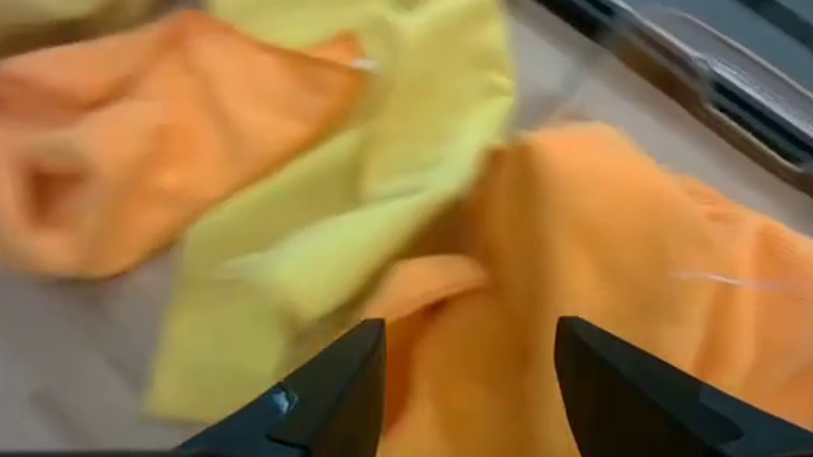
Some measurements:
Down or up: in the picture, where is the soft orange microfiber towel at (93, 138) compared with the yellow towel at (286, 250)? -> Up
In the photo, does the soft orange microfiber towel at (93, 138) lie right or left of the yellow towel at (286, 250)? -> Left
